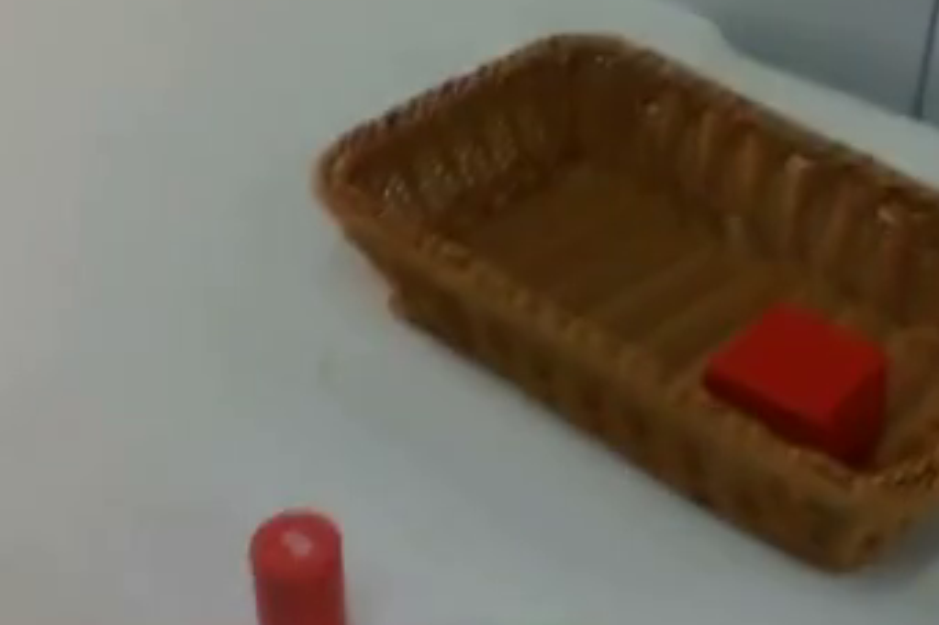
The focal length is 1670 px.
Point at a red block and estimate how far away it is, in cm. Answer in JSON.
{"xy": [805, 375], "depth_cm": 58.8}
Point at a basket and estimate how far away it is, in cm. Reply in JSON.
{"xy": [579, 210], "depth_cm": 76.4}
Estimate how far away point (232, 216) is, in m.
0.768
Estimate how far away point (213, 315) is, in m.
0.711
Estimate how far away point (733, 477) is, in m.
0.589
